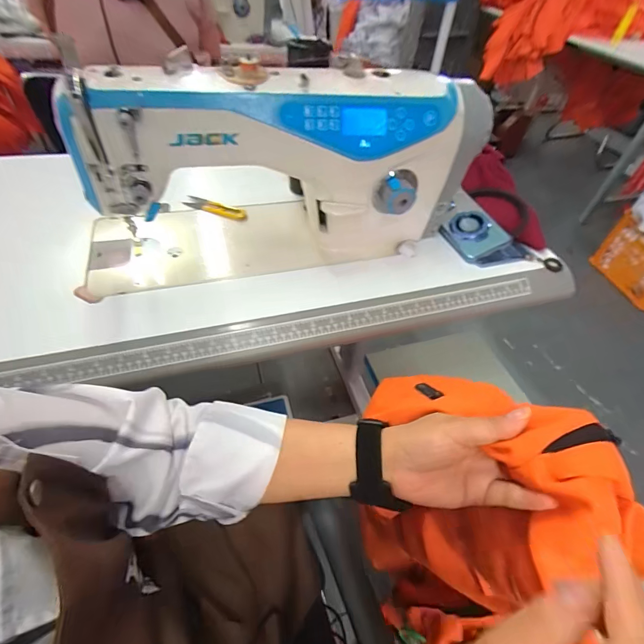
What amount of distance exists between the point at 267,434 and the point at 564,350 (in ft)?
5.231

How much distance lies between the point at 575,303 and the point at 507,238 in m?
1.227

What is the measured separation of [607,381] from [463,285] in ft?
4.347

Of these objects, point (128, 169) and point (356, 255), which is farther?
point (356, 255)

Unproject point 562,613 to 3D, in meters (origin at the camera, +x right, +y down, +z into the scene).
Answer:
(0.111, 0.135, 0.168)

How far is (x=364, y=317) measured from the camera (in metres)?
0.492

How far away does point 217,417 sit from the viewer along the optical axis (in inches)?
12.45

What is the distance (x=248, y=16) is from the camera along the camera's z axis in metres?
1.563

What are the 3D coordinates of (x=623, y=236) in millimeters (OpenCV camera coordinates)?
(1434, -406, 1719)

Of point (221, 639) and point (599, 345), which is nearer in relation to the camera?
point (221, 639)

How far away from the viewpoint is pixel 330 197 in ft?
1.623

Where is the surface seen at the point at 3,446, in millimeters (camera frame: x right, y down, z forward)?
(-190, 74, 216)

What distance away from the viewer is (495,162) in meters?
0.688

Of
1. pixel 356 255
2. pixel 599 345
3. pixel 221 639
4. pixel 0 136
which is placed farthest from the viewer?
pixel 599 345

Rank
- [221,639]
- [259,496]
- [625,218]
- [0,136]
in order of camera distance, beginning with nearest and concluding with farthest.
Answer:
1. [259,496]
2. [221,639]
3. [0,136]
4. [625,218]

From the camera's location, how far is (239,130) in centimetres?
40.7

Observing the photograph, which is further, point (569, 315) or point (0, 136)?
point (569, 315)

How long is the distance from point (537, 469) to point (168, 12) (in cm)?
151.6

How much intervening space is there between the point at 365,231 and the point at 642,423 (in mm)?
1484

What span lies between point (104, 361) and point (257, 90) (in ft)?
1.157

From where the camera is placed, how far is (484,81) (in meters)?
2.300

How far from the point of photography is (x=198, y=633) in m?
0.370

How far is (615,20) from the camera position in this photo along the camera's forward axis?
1.916m
